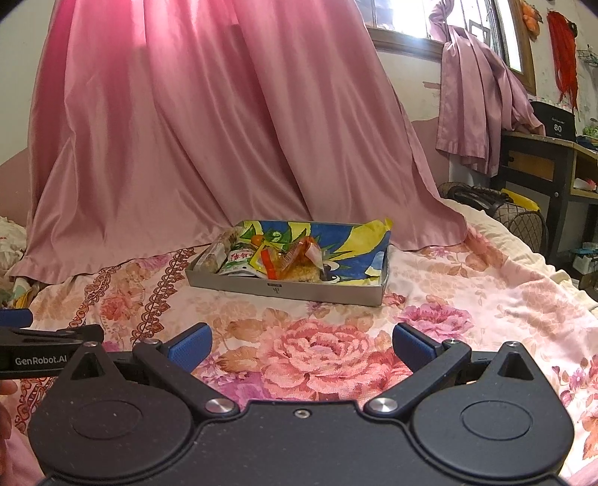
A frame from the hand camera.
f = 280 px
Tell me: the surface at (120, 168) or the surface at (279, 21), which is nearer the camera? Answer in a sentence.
The closer one is the surface at (279, 21).
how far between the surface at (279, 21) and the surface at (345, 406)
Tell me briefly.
Estimated: 0.755 m.
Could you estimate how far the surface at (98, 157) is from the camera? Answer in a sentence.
The camera is 0.554 m from the surface at (98, 157).
